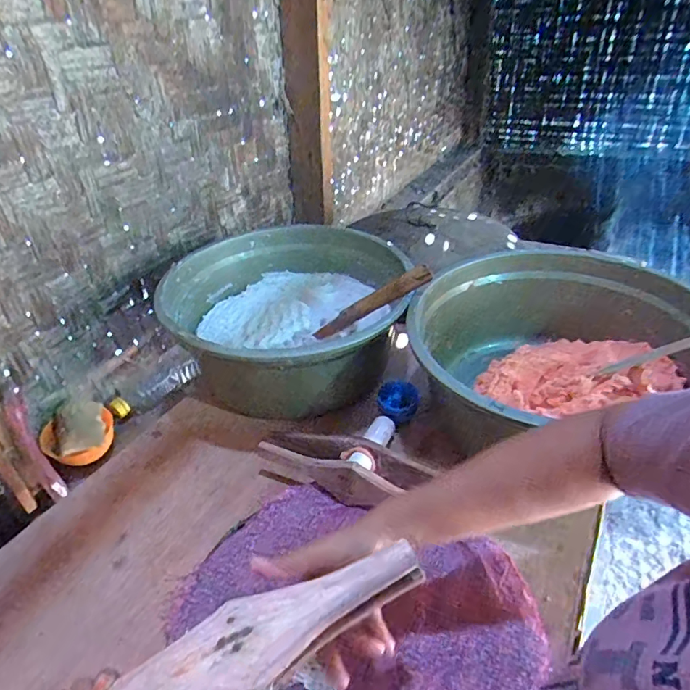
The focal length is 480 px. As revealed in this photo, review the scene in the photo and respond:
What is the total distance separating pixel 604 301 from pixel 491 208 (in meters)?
1.629

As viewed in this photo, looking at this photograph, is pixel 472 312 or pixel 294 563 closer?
pixel 294 563

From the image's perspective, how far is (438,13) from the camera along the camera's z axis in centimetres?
153.8

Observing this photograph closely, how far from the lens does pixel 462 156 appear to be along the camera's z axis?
6.868 feet

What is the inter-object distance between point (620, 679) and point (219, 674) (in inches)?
9.82

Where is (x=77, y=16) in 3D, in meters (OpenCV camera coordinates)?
(-0.378, -0.465, 0.683)

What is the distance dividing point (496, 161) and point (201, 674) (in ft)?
7.172

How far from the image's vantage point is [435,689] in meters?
0.456

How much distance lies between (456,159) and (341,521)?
1.860 meters

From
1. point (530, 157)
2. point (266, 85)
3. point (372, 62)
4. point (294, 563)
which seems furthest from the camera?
point (530, 157)

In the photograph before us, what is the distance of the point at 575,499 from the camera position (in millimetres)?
431

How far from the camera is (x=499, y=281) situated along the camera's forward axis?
810 millimetres

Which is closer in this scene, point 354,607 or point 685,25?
point 354,607

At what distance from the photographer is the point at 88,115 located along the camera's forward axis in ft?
2.423

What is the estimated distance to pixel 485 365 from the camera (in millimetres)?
875

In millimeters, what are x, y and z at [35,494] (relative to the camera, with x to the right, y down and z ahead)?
(-475, 230, 741)

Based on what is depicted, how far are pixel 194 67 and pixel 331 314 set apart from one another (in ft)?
1.679

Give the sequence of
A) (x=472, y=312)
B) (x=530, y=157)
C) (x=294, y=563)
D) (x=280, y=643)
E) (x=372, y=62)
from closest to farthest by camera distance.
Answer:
(x=280, y=643)
(x=294, y=563)
(x=472, y=312)
(x=372, y=62)
(x=530, y=157)

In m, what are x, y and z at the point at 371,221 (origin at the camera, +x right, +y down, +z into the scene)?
(0.066, -0.309, 1.208)

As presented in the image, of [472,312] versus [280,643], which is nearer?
[280,643]

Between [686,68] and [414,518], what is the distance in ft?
6.741

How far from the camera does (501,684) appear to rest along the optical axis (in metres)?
0.452

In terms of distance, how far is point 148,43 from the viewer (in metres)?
0.782
